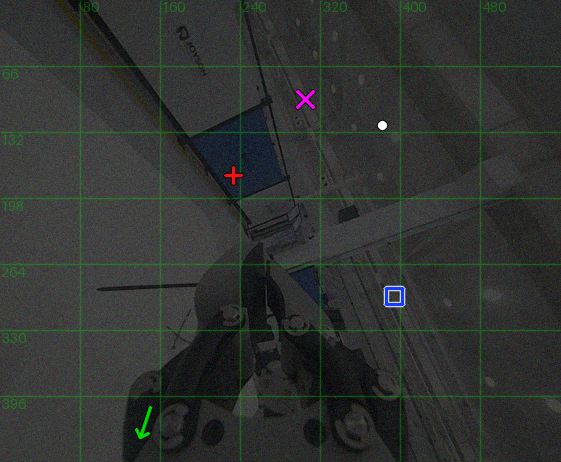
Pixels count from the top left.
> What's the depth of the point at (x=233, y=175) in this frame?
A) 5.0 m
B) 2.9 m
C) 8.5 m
B
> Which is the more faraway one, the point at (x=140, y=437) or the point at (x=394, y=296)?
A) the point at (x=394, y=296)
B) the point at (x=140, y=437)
A
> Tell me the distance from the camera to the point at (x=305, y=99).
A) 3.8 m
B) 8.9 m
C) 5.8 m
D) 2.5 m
C
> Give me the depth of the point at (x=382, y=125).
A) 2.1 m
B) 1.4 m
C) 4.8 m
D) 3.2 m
C
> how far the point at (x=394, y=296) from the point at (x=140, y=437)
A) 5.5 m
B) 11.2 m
A
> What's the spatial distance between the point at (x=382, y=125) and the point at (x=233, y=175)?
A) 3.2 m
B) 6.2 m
A
